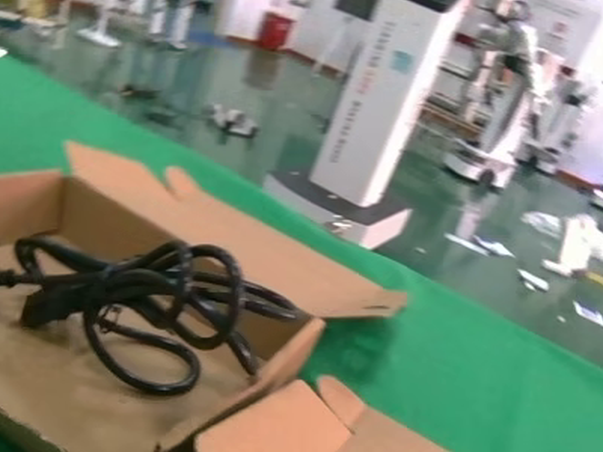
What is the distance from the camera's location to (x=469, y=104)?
3.089 metres

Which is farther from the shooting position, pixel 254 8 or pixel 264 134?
pixel 254 8

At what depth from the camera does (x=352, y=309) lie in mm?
478

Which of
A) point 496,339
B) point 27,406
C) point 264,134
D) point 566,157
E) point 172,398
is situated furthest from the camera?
point 566,157

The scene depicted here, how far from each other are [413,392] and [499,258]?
10.964 feet

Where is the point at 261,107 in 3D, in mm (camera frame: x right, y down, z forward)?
(-334, -992, 5075)

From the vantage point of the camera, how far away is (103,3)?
17.719 feet

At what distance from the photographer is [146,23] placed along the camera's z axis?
5.798m

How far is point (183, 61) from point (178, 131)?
7.255 ft

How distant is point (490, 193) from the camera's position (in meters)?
5.174

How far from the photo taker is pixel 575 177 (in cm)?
616.6

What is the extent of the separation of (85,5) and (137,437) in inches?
229.57

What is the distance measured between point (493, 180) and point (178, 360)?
207.16 inches

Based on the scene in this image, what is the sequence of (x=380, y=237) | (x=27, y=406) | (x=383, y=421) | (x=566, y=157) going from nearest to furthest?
(x=27, y=406), (x=383, y=421), (x=380, y=237), (x=566, y=157)

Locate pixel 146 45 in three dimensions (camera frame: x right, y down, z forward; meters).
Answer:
(-1.449, -1.685, 5.680)

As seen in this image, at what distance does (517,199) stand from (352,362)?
207.24 inches

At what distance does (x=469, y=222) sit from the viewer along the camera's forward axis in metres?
4.106

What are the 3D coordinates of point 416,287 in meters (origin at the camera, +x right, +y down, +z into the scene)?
(0.130, 0.069, 0.660)

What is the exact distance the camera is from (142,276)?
321 millimetres

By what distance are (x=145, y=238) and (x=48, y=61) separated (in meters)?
4.099

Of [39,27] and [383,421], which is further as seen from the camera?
[39,27]

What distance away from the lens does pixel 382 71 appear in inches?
96.37

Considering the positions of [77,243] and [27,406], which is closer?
[27,406]
